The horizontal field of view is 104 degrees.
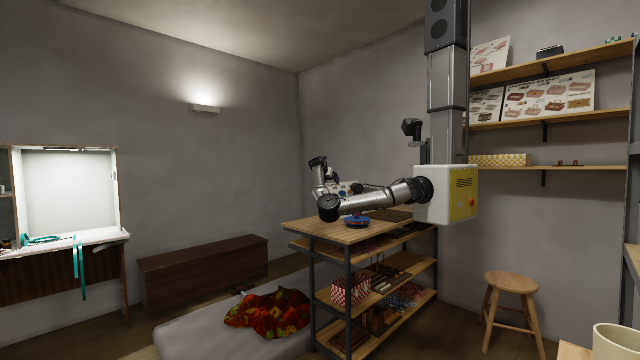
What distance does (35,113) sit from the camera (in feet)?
6.080

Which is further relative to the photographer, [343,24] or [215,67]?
[215,67]

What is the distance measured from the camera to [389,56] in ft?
8.221

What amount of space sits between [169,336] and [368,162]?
2252mm

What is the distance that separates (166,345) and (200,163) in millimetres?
1630

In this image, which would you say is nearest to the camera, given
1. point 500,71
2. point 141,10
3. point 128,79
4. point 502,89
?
point 500,71

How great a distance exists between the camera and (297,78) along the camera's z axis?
3.506 m

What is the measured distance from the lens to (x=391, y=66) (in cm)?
249.6

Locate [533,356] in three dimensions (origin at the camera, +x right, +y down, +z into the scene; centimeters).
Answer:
(135.2, 111.8, 160.2)

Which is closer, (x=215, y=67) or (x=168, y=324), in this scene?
(x=168, y=324)

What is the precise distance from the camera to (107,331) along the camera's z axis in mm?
1928

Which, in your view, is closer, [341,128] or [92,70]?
[92,70]

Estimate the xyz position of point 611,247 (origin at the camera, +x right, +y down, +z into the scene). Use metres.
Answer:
(1.754, 0.406, 1.521)

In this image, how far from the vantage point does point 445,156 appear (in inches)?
46.79

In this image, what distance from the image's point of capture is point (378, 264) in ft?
6.998

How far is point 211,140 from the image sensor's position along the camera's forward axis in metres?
2.729

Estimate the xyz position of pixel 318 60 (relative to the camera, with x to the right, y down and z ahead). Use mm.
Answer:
(-18, -1453, 3074)

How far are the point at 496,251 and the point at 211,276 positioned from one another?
245.0 centimetres

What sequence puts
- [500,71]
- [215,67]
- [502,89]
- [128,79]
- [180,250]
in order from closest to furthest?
[500,71] → [502,89] → [128,79] → [180,250] → [215,67]

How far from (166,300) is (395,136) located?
2.532 m

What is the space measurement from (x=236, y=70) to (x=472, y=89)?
2.403 metres

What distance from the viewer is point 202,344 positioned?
1.645m

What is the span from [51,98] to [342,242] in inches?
94.75
